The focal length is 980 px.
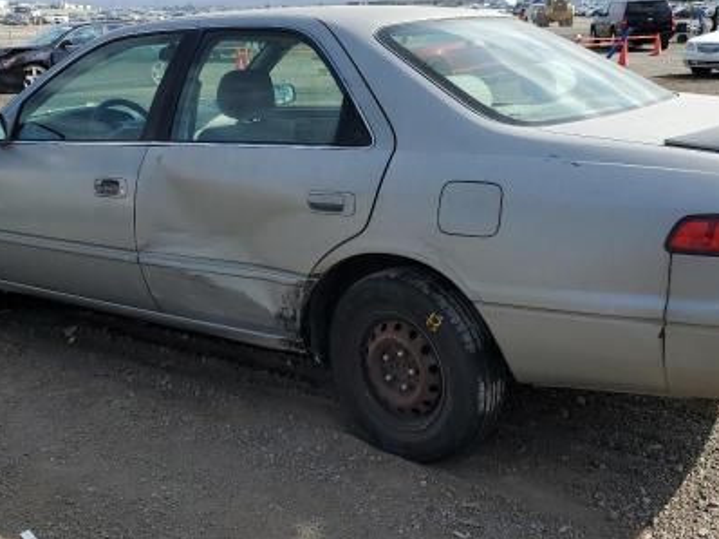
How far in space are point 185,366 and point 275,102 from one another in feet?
4.65

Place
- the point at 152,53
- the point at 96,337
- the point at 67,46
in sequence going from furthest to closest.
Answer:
the point at 67,46
the point at 96,337
the point at 152,53

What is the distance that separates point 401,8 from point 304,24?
49 centimetres

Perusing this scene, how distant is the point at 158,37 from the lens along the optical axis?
428cm

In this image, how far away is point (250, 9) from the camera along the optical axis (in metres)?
4.23

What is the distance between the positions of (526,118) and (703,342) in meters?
0.99

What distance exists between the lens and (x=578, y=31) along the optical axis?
48225 mm

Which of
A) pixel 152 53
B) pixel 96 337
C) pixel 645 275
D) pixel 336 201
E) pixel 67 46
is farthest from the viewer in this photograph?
pixel 67 46

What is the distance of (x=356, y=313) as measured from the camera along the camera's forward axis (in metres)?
3.55

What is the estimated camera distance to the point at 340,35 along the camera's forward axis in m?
3.71

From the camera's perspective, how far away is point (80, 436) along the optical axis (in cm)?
396

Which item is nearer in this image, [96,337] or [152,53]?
[152,53]

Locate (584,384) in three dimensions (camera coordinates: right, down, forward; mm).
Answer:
(737, 375, 3223)

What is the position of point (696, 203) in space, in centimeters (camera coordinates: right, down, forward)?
(98, -19, 286)

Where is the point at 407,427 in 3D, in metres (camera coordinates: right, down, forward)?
(0.17, 0.57, 3.58)

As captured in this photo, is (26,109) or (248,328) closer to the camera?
(248,328)

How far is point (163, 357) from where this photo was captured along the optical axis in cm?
472

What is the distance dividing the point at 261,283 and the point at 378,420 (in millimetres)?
692

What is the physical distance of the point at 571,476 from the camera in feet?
11.7

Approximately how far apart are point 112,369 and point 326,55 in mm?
1872

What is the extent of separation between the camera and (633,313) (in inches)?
117

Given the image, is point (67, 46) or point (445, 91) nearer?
point (445, 91)

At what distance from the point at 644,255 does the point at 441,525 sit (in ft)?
3.63
